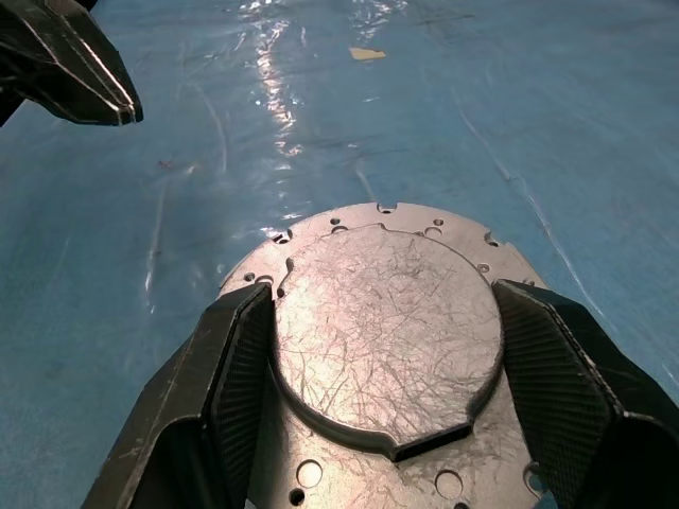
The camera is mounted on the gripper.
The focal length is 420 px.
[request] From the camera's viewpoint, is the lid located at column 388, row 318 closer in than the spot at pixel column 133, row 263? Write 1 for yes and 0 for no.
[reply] 1
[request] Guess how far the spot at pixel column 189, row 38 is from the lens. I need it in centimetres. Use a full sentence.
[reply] The distance between the lens and the spot at pixel column 189, row 38 is 38.4 cm.
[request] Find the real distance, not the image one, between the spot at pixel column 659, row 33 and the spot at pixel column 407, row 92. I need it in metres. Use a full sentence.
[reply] Taking depth into account, the spot at pixel column 659, row 33 and the spot at pixel column 407, row 92 are 0.220 m apart.
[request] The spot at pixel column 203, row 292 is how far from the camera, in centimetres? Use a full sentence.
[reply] The spot at pixel column 203, row 292 appears at a camera distance of 16.2 cm.
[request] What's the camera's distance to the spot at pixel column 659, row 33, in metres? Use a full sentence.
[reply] The camera sees the spot at pixel column 659, row 33 at a depth of 0.328 m.
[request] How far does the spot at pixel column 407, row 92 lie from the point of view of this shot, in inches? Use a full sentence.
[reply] Looking through the camera, the spot at pixel column 407, row 92 is about 11.0 in away.
